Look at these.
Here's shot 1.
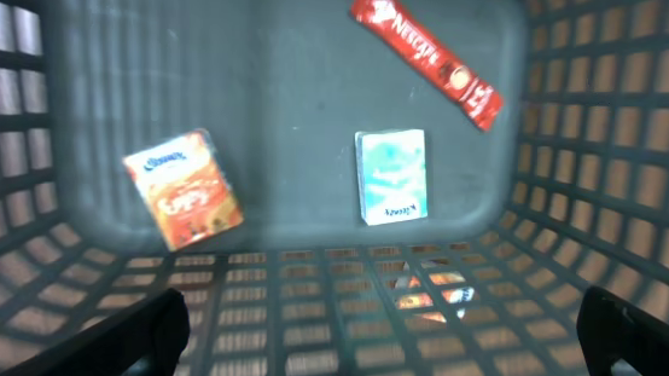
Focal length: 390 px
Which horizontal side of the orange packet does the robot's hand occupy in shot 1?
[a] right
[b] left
[a] right
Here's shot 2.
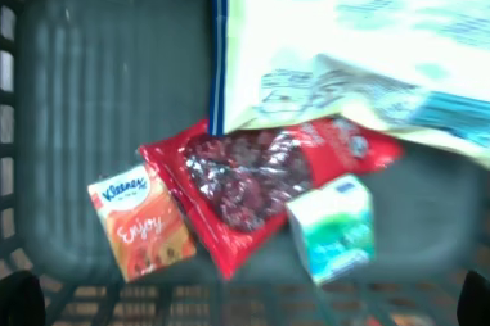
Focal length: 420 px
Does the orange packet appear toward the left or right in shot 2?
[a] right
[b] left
[b] left
